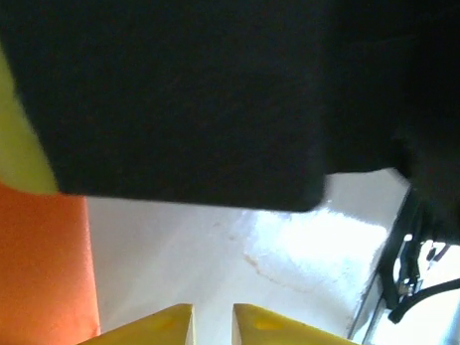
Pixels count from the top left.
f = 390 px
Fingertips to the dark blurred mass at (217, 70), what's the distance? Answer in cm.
It's 7.3cm.
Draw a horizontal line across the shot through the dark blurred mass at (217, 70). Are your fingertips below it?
Yes.
